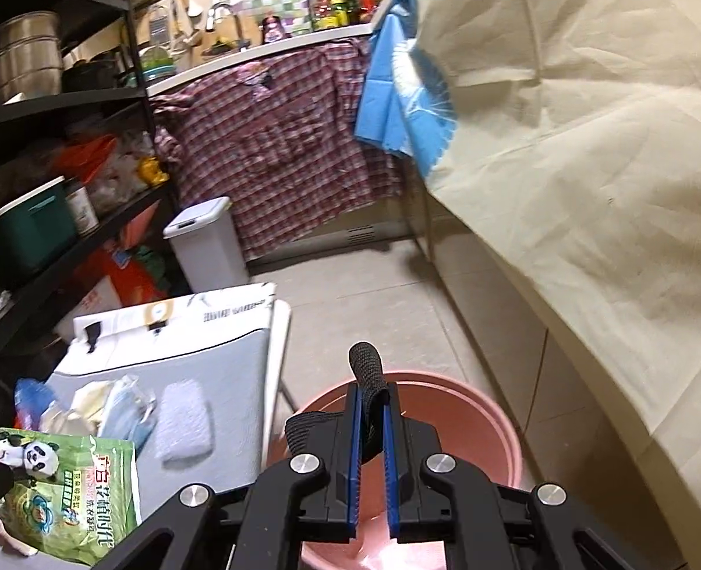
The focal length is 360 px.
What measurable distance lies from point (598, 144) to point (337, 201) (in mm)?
1113

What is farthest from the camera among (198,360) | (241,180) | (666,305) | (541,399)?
(241,180)

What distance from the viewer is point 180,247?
105.5cm

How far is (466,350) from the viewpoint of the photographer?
2.648 ft

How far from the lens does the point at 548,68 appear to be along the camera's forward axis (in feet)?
0.647

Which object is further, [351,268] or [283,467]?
[351,268]

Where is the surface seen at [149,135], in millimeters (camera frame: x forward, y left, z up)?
(1044, 715, 538)

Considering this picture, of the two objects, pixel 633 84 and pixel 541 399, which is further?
pixel 541 399

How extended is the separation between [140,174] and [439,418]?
1229 mm

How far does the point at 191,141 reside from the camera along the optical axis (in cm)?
109.6

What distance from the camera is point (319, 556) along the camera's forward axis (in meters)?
0.238

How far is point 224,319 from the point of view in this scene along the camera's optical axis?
512mm

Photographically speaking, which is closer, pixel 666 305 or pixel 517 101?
pixel 666 305

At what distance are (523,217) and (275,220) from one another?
1.106m

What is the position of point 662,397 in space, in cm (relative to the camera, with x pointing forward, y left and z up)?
(11.0, -14.1, -4.9)

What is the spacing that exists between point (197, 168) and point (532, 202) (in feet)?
3.922

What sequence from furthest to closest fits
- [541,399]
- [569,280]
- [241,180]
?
[241,180], [541,399], [569,280]

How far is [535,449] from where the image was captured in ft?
1.419

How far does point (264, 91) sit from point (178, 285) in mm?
751

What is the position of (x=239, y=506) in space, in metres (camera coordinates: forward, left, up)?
(0.066, 0.026, -0.049)

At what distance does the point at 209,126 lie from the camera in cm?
108.1

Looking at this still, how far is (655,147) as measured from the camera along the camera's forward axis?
11.1 centimetres

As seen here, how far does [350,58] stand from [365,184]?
43.8cm
